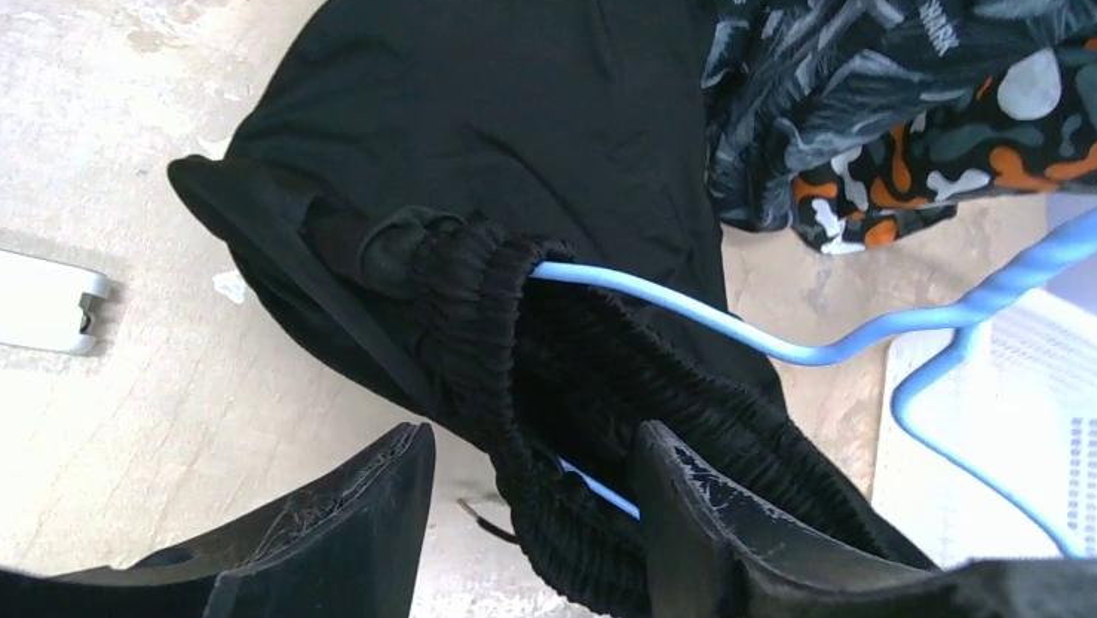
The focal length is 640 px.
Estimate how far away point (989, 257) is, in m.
0.638
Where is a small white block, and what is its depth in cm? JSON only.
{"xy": [11, 293], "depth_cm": 25.9}
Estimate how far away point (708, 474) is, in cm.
10.7
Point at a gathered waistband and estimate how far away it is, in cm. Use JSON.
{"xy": [579, 517], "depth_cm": 17.0}
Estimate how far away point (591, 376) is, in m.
0.170
